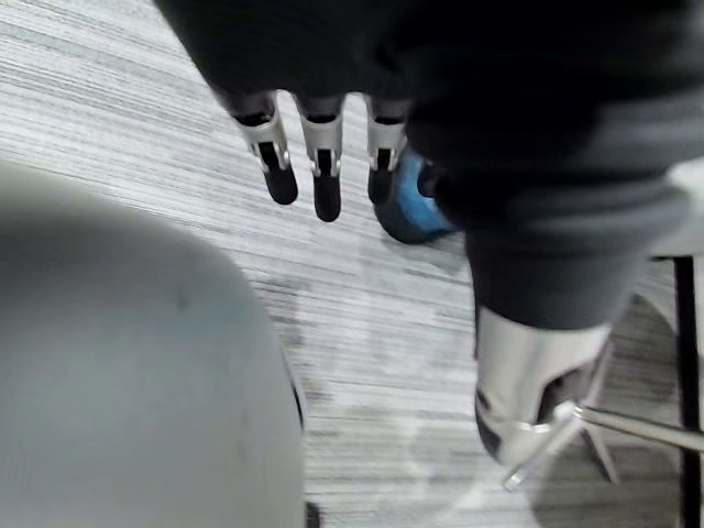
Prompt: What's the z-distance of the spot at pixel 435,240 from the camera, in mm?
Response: 725 millimetres

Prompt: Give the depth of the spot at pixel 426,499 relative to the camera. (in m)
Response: 0.649 metres

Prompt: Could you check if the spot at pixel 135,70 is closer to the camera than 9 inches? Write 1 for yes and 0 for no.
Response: 0

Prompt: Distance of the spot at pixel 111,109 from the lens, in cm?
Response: 53.3 centimetres

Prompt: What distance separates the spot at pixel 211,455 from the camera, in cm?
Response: 15.6 centimetres

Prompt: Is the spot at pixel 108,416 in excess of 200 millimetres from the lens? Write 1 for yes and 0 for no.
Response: 0

